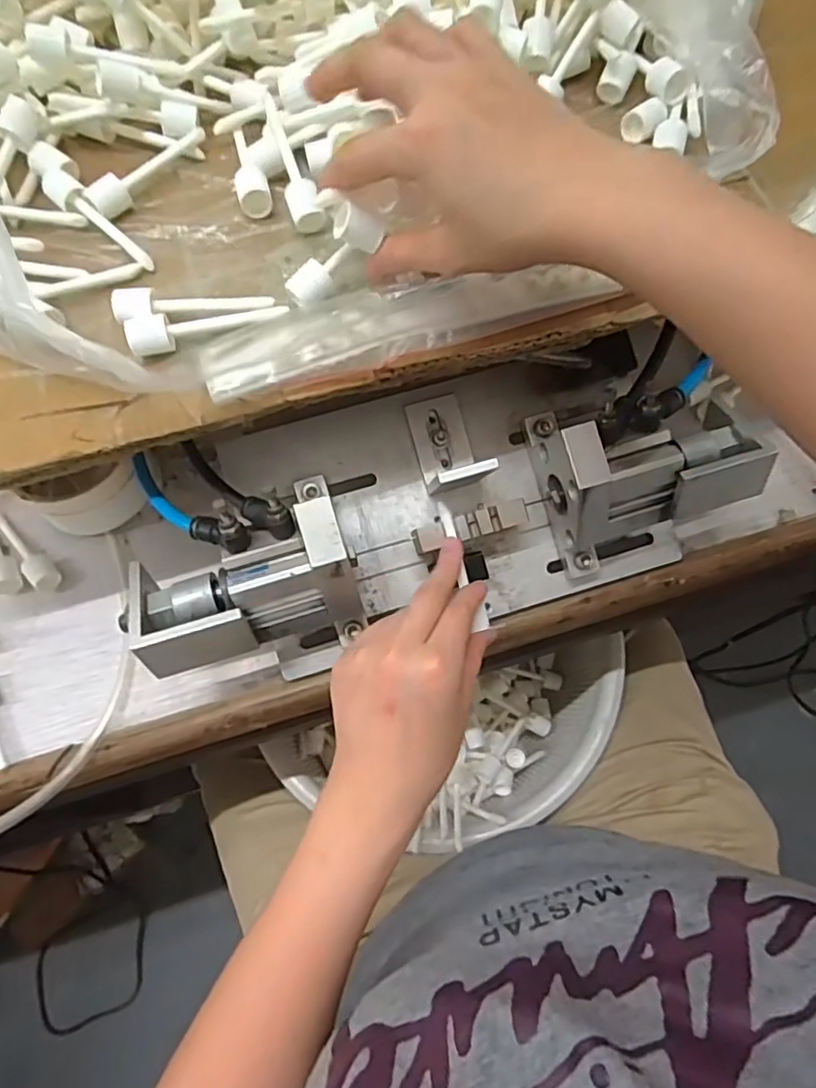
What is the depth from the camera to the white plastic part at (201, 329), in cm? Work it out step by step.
Edges: (127, 341), (288, 309)
True size across the line of sight ~ 8.7 cm
Size in the image = sqrt((288 - 127)**2 + (341 - 309)**2) = 164 px
Focal length ~ 610 px
Distance from the camera = focal length * true size / size in the image = 610 * 8.7 / 164 = 32.4 cm
